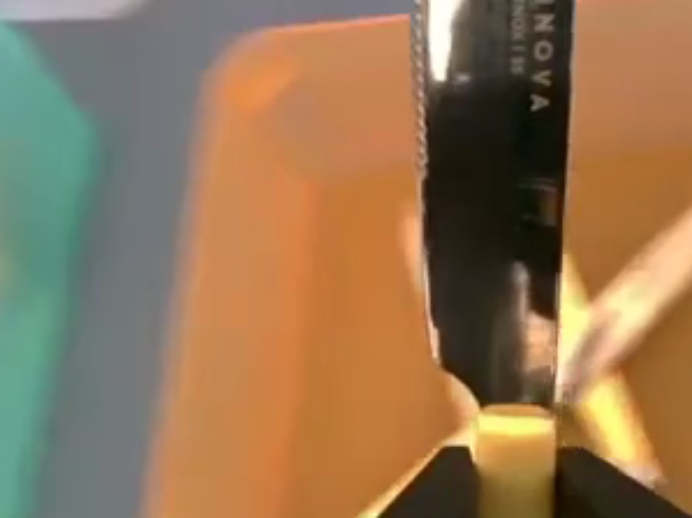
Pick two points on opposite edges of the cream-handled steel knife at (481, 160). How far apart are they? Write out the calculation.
Physical span ≈ 1.7 cm
Opposite edges: (422, 158), (565, 165)
Span in the image = √((565 - 422)² + (165 - 158)²) = 143 px
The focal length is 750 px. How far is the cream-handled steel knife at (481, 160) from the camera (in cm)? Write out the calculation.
Depth = focal length × physical span / span in the image = 750 × 1.7 / 143 = 8.9 cm
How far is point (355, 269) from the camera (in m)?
0.270
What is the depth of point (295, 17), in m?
0.310
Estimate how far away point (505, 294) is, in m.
0.096
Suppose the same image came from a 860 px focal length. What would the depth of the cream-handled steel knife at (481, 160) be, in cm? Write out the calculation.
Depth = focal length × physical span / span in the image = 860 × 1.7 / 143 = 10.2 cm
